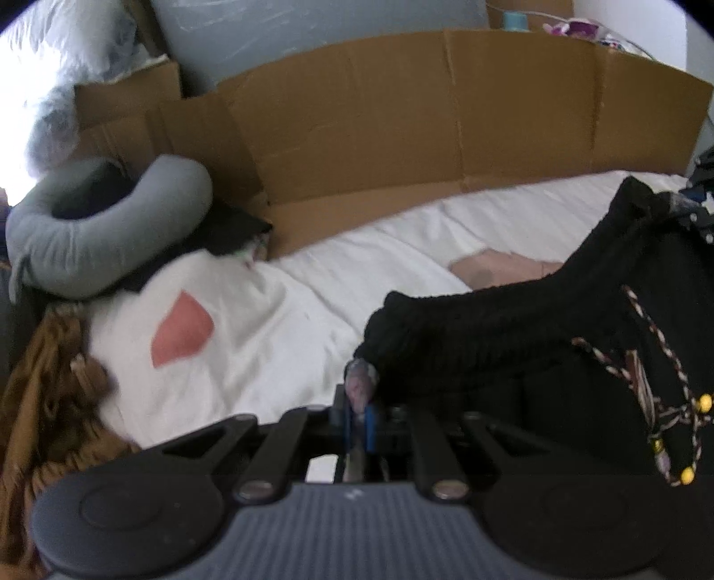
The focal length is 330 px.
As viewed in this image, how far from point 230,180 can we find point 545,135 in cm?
48.1

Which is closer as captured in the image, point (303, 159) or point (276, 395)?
point (276, 395)

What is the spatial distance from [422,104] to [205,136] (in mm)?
313

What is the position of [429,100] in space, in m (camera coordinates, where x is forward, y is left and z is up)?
(0.359, -0.095, 0.277)

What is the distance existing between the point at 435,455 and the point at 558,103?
1.548 feet

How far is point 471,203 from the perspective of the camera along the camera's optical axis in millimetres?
368

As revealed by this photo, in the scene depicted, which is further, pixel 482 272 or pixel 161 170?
pixel 161 170

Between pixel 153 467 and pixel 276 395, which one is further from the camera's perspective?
pixel 276 395

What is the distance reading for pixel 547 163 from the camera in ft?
1.269

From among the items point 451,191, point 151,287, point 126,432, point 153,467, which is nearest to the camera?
point 153,467

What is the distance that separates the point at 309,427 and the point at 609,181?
50.8cm

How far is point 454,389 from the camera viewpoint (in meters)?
0.162

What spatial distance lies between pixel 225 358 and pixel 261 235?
0.661ft

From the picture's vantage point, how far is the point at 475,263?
308 millimetres

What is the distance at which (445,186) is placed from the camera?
441 millimetres

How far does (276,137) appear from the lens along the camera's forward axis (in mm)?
424

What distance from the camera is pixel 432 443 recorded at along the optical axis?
7.5cm

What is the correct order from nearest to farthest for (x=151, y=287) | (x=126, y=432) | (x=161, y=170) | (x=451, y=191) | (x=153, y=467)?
(x=153, y=467), (x=126, y=432), (x=151, y=287), (x=161, y=170), (x=451, y=191)

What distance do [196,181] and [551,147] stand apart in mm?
490

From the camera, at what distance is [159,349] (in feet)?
0.912

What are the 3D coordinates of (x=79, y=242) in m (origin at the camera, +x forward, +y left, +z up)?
(0.262, 0.305, 0.077)

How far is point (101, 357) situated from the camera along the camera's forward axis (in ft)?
0.900

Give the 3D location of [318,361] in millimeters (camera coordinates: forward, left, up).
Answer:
(277, 32, -41)
